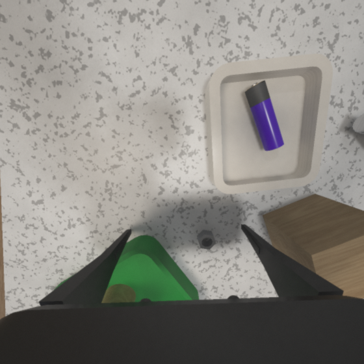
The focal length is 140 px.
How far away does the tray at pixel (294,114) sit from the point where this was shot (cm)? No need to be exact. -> about 12 centimeters
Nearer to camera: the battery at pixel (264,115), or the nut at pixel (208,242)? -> the battery
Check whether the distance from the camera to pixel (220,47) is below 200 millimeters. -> yes
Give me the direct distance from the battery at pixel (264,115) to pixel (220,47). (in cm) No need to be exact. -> about 6 centimeters
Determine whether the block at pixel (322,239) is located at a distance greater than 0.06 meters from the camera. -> yes
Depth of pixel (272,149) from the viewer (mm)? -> about 114 millimeters
